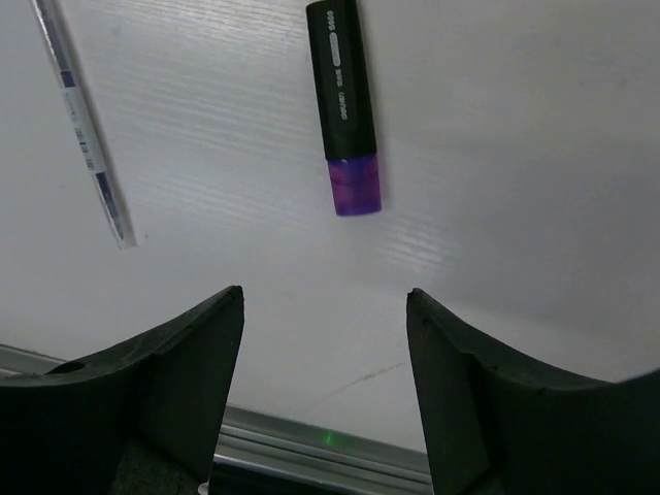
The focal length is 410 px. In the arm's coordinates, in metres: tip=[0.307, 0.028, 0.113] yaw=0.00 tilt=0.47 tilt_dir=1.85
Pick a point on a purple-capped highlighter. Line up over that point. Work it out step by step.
Purple-capped highlighter: pixel (333, 20)
Where the gripper would land: (351, 216)
Error right in the picture ≈ -0.008 m
Error up in the picture ≈ 0.097 m
Picture right, in the arm's axes = (cos(yaw), sin(yaw)) = (cos(0.00), sin(0.00)) = (1.000, 0.000)
Picture up, in the arm's axes = (-sin(yaw), cos(yaw)) = (0.000, 1.000)
Move = error right · picture right + error up · picture up = -0.008 · (1.000, 0.000) + 0.097 · (0.000, 1.000) = (-0.008, 0.097) m
Goal = tip + move = (0.307, 0.028) + (-0.008, 0.097) = (0.299, 0.125) m
Distance to move = √((-0.008)² + 0.097²) = 0.097 m
Lined up before the move (within 0.02 m)? 0.097 ≥ 0.02, so no
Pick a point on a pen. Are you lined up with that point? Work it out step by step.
Pen: pixel (69, 87)
Where the gripper would land: (351, 216)
Error right in the picture ≈ -0.159 m
Error up in the picture ≈ 0.068 m
Picture right, in the arm's axes = (cos(yaw), sin(yaw)) = (cos(0.00), sin(0.00)) = (1.000, 0.000)
Picture up, in the arm's axes = (-sin(yaw), cos(yaw)) = (0.000, 1.000)
Move = error right · picture right + error up · picture up = -0.159 · (1.000, 0.000) + 0.068 · (0.000, 1.000) = (-0.159, 0.068) m
Goal = tip + move = (0.307, 0.028) + (-0.159, 0.068) = (0.148, 0.096) m
Distance to move = √((-0.159)² + 0.068²) = 0.173 m
Lined up (within 0.02 m)? 0.173 ≥ 0.02, so no
